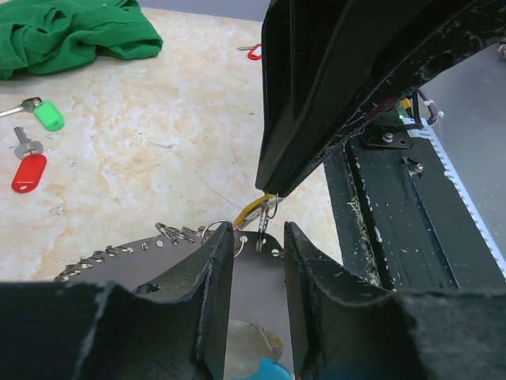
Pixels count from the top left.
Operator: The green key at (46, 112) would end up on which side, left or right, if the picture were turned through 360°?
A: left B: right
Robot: A: left
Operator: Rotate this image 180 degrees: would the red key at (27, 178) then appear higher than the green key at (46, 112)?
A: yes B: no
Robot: A: yes
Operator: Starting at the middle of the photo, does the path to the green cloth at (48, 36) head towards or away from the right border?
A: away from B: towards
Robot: A: away from
